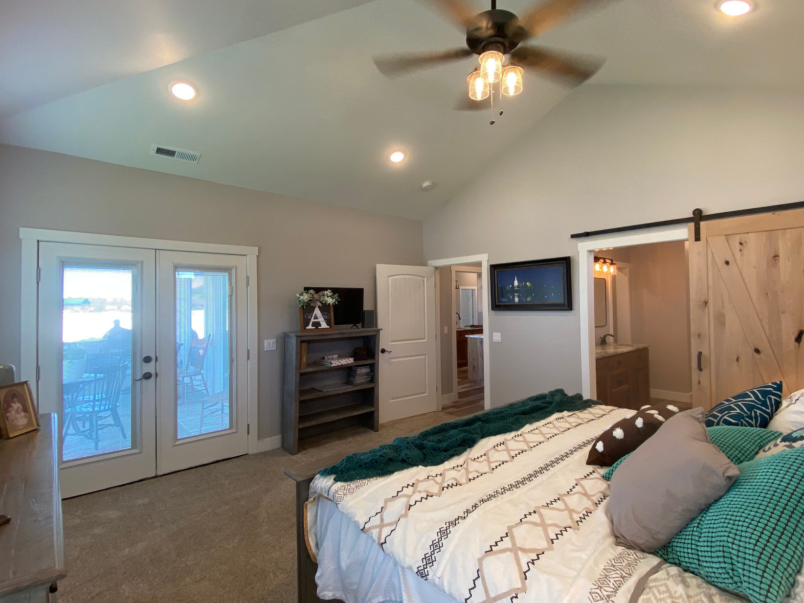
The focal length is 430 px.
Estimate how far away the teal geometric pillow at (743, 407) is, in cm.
204.7
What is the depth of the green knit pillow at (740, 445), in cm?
158.9
